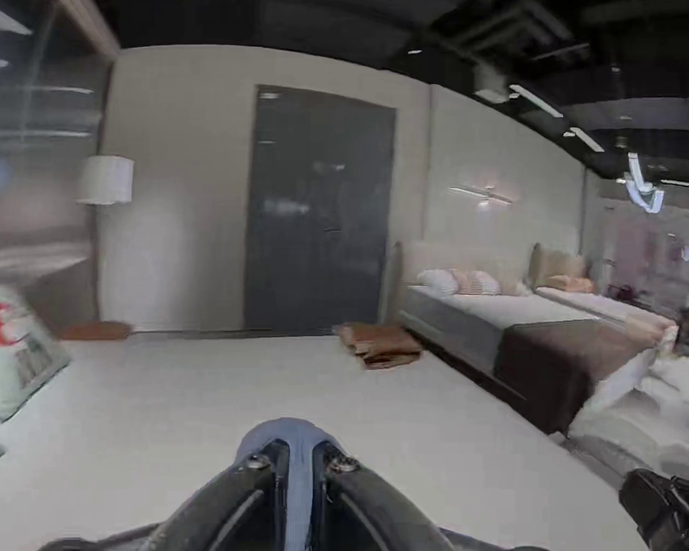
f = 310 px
What depth would a depth sensor at the camera report for the spot at column 131, row 238? Roughly is fine.
2.3 metres.
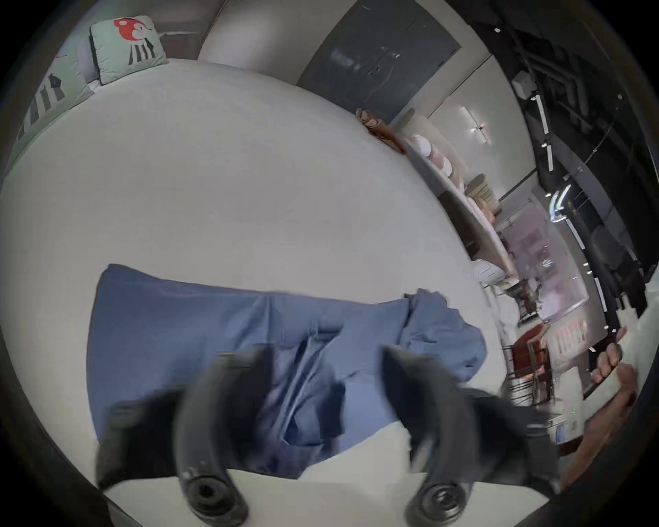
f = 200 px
What depth would a depth sensor at the camera report for the spot at column 416, row 281? Roughly is fine.
0.3 metres.
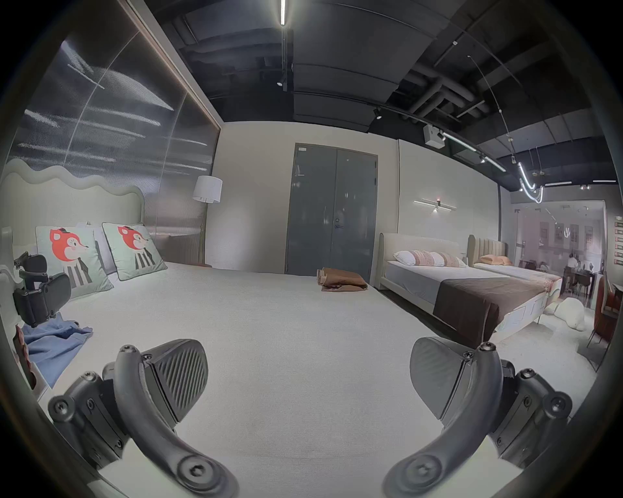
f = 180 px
What depth would a depth sensor at the camera report for the spot at column 405, row 100? Roughly is fine.
2.6 metres.
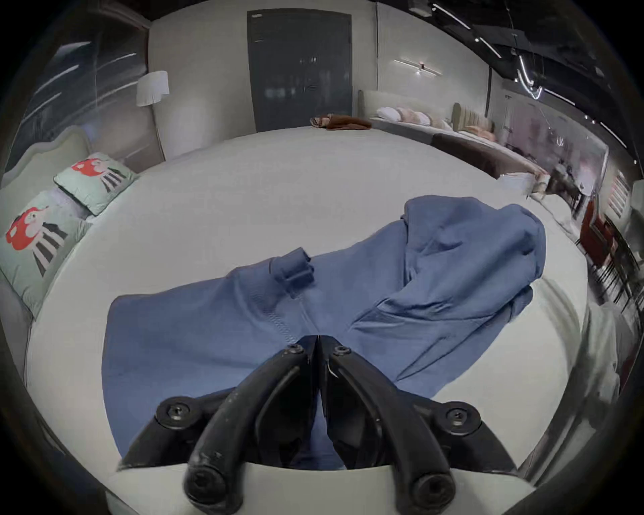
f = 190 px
What depth would a depth sensor at the camera report for the spot at column 210, row 165? Roughly is fine.
0.5 metres.
